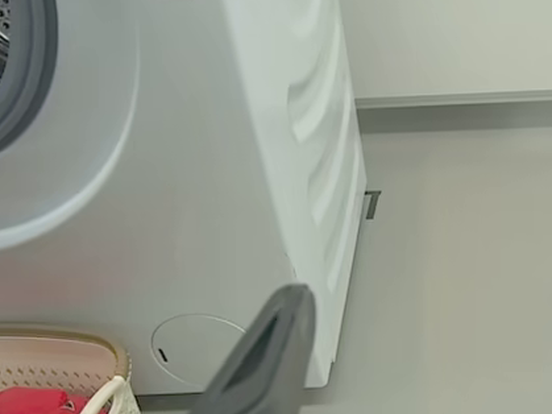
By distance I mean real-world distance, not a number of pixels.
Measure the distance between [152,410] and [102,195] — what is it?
0.751 feet

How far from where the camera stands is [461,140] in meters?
1.019

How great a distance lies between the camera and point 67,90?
480 mm

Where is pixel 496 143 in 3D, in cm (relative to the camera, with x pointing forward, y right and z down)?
(98.5, 33.9, -10.2)

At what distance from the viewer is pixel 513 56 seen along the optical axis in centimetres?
89.5

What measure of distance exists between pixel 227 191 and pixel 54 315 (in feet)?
0.641

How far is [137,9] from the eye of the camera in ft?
1.391

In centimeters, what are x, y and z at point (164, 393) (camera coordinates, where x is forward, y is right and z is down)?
(60.2, -10.1, 17.0)

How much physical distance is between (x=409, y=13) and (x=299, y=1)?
0.358 m

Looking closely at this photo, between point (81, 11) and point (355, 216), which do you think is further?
point (355, 216)

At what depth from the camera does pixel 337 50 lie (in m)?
0.774

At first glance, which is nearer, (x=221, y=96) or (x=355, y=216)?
(x=221, y=96)

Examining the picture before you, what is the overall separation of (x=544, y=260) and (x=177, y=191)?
17.23 inches

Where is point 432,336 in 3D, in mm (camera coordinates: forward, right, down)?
(633, 156, 131)

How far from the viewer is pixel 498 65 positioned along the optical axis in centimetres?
90.5

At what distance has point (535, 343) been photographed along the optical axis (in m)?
0.586

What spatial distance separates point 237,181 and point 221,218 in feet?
0.109

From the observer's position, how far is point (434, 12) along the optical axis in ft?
2.938

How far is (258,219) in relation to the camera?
48.1 centimetres

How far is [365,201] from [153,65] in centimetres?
50.5
